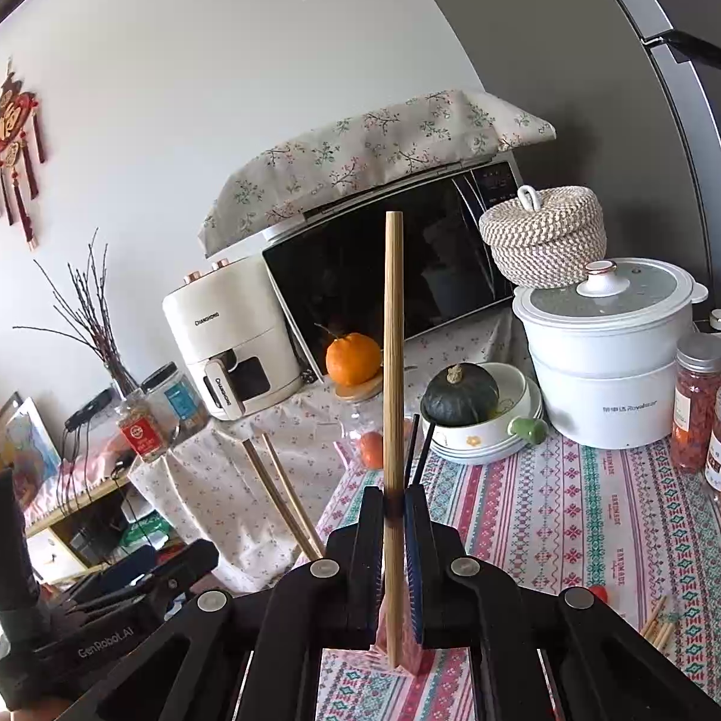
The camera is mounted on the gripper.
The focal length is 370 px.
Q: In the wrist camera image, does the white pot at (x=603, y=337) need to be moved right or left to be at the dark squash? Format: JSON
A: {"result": "left"}
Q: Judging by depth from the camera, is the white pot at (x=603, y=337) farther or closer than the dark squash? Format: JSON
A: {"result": "closer"}
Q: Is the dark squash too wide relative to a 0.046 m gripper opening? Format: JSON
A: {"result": true}
